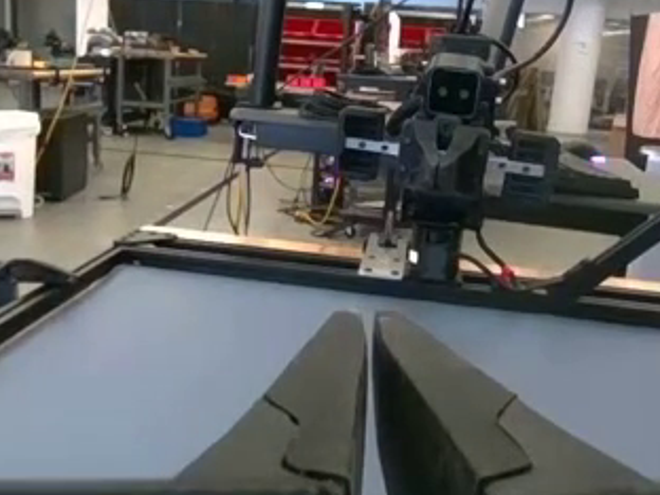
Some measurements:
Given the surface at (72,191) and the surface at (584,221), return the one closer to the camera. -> The surface at (584,221).
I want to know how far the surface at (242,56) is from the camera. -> 5.55 m.
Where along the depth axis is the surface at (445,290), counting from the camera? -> 0.77 m.
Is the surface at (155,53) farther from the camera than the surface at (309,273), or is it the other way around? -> The surface at (155,53).
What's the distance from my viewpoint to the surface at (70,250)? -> 3.62 m.
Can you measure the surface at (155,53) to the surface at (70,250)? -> 2.38 m.
